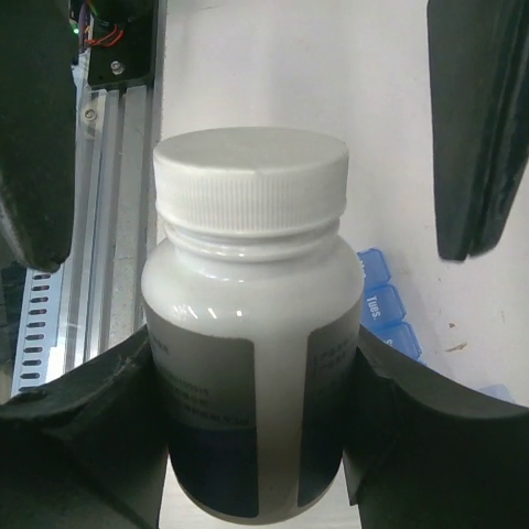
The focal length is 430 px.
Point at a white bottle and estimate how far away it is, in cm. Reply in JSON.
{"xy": [252, 281], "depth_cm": 7.9}
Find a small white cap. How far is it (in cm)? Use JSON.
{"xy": [252, 181], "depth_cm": 7.1}
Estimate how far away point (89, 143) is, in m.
0.423
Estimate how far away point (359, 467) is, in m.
0.101
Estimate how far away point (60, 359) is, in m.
0.360
